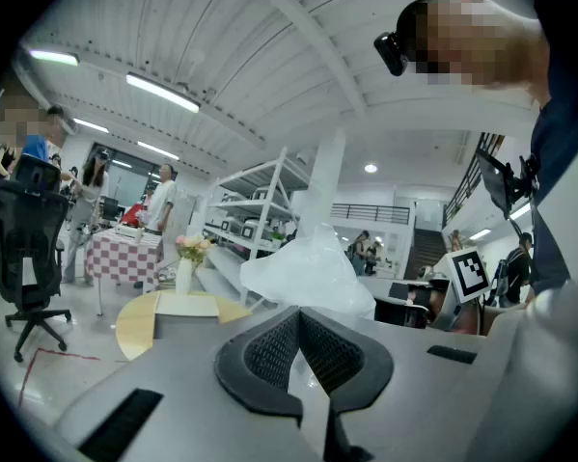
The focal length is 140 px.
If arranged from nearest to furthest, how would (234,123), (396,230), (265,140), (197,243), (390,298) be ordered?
(390,298) → (197,243) → (234,123) → (265,140) → (396,230)

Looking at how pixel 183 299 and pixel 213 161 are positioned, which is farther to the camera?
pixel 213 161

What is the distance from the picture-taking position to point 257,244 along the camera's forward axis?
4.160ft

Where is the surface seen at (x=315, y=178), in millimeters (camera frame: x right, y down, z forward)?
(289, -587, 1576)

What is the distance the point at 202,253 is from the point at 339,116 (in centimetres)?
220.3

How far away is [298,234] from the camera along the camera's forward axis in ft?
5.067

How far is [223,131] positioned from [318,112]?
193.4 cm

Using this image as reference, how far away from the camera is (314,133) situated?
212.2 centimetres

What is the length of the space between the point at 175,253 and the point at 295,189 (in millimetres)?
3652

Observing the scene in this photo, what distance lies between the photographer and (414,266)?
220.1 cm

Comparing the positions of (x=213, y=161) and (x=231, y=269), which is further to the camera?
(x=213, y=161)

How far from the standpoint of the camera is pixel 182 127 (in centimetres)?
240.3

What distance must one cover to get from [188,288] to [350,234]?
22.017ft

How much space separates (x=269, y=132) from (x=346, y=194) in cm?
507.9

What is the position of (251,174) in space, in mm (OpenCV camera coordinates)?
(-492, -745, 1818)

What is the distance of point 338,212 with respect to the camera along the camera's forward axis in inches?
266.33

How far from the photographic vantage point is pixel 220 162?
3.850 metres

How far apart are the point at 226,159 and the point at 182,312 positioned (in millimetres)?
4195

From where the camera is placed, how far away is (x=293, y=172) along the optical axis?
1511 millimetres

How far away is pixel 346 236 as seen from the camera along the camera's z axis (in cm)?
652.3

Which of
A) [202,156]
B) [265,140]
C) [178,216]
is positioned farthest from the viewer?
[178,216]

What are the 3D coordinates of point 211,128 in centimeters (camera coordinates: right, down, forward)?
(-156.0, -206.2, 242.5)
